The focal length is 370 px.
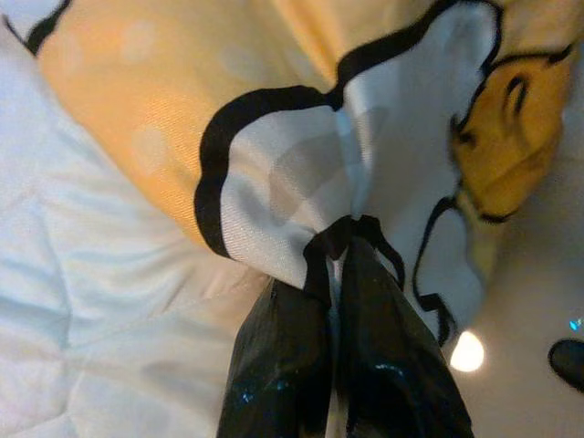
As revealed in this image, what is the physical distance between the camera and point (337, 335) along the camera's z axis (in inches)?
2.85

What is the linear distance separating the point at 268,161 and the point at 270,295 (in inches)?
1.05

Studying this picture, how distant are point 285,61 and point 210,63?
20mm

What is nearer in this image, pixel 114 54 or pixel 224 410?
pixel 224 410

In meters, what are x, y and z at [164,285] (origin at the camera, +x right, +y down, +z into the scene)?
(-0.050, 0.025, 0.143)

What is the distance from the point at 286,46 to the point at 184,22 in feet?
0.08

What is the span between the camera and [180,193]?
80mm

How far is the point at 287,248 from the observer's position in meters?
0.07

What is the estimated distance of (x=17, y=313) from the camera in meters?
0.15

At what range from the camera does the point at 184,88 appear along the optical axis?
0.264 feet

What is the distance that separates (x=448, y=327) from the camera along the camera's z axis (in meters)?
0.14

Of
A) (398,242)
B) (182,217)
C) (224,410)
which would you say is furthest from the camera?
(398,242)

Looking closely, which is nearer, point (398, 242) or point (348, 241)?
point (348, 241)

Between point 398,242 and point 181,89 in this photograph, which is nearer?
point 181,89

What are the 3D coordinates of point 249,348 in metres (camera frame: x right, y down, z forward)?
(-0.008, 0.023, 0.066)

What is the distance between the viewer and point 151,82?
0.275 ft

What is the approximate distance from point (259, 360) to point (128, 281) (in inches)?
3.89

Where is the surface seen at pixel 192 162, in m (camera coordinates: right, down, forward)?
(-0.022, -0.012, 0.079)

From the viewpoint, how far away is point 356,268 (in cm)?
7.4

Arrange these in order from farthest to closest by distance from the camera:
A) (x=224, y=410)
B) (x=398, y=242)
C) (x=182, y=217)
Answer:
(x=398, y=242)
(x=182, y=217)
(x=224, y=410)

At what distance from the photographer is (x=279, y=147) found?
76 mm
